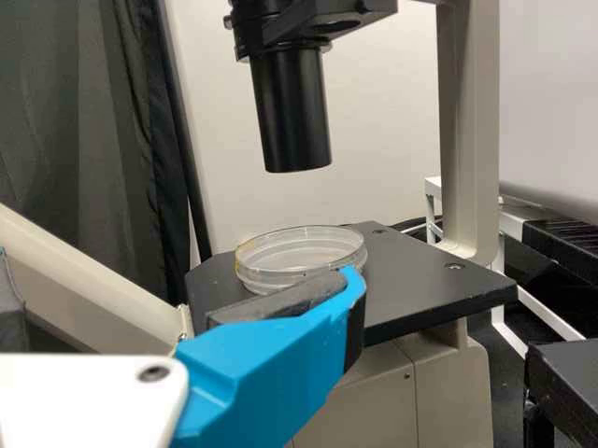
### Report the depth value at point (172, 187). Report lengths in m.
1.030 m

### Report the depth value at point (424, 60). Report lengths in m.
1.008 m

### Who's farther from the camera here, point (147, 98) or point (420, 374)?
point (147, 98)

### Which is nearer to us in this shot, point (358, 76) or point (485, 208)?
point (485, 208)

### Depth to point (150, 233), please. Report lengths in m.
1.040 m

